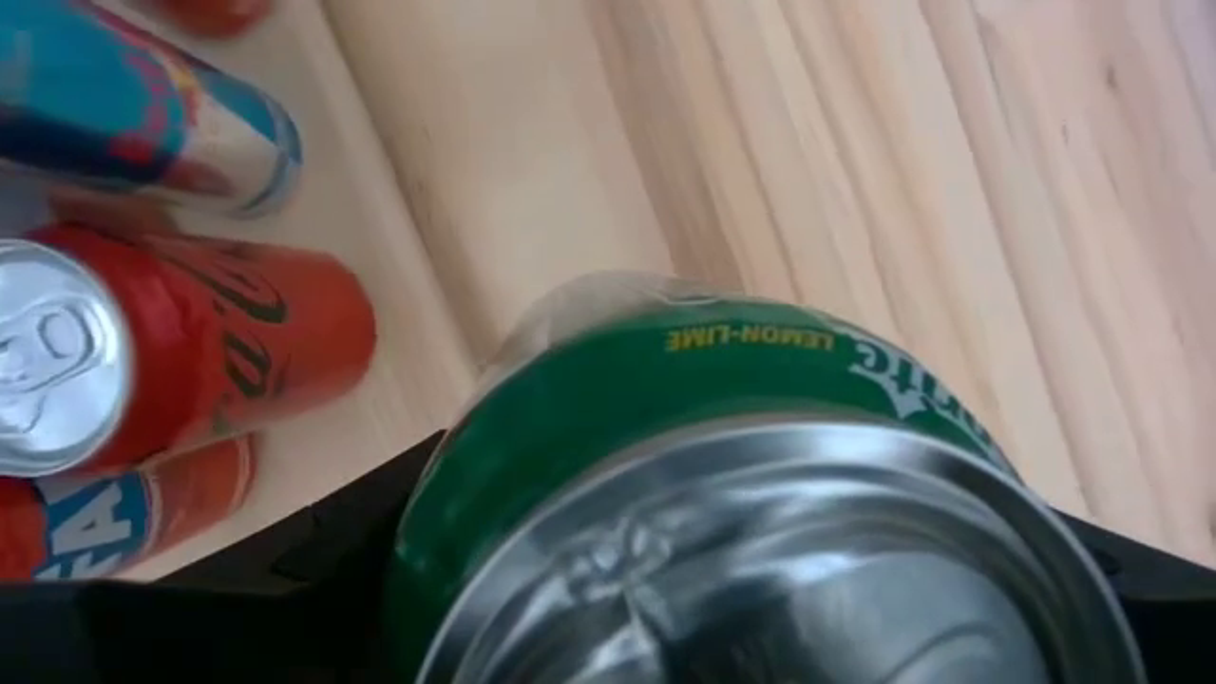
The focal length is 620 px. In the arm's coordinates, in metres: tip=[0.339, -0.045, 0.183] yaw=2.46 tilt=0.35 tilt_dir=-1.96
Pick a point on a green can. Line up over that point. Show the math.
Green can: at (648, 358)
Going straight down, the gripper lands at: (663, 449)
Error right in the image ≈ -0.001 m
Error up in the image ≈ 0.019 m
Image right, in the arm's axes = (cos(yaw), sin(yaw)) = (cos(2.46), sin(2.46)) = (-0.777, 0.630)
Image up, in the arm's axes = (-sin(yaw), cos(yaw)) = (-0.630, -0.777)
Move = error right · image right + error up · image up = -0.001 · (-0.777, 0.630) + 0.019 · (-0.630, -0.777) = (-0.011, -0.015) m
Goal = tip + move = (0.339, -0.045) + (-0.011, -0.015) = (0.328, -0.060) m
Distance to move = √((-0.011)² + (-0.015)²) = 0.019 m
Already lined up (within 0.02 m)? 0.019 < 0.02, so yes
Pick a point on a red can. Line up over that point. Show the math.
Red can: at (86, 523)
Going straight down, the gripper lands at: (663, 449)
Error right in the image ≈ -0.161 m
Error up in the image ≈ -0.033 m
Image right, in the arm's axes = (cos(yaw), sin(yaw)) = (cos(2.46), sin(2.46)) = (-0.777, 0.630)
Image up, in the arm's axes = (-sin(yaw), cos(yaw)) = (-0.630, -0.777)
Move = error right · image right + error up · image up = -0.161 · (-0.777, 0.630) + (-0.033) · (-0.630, -0.777) = (0.146, -0.076) m
Goal = tip + move = (0.339, -0.045) + (0.146, -0.076) = (0.485, -0.121) m
Distance to move = √(0.146² + (-0.076)²) = 0.165 m
Already lined up (within 0.02 m)? 0.165 ≥ 0.02, so no
